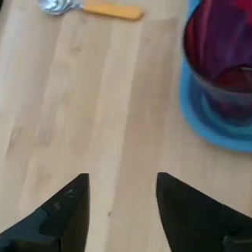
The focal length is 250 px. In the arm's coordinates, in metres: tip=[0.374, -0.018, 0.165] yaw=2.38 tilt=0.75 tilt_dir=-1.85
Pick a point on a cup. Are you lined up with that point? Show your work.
Cup: at (240, 70)
Spot straight below the gripper: (180, 205)
Error right in the picture ≈ 0.075 m
Error up in the picture ≈ 0.131 m
Picture right, in the arm's axes = (cos(yaw), sin(yaw)) = (cos(2.38), sin(2.38)) = (-0.724, 0.690)
Picture up, in the arm's axes = (-sin(yaw), cos(yaw)) = (-0.690, -0.724)
Move = error right × picture right + error up × picture up = 0.075 × (-0.724, 0.690) + 0.131 × (-0.690, -0.724) = (-0.145, -0.043) m
Goal = tip + move = (0.374, -0.018) + (-0.145, -0.043) = (0.229, -0.061) m
Distance to move = √((-0.145)² + (-0.043)²) = 0.151 m
Lined up (within 0.02 m)? 0.151 ≥ 0.02, so no
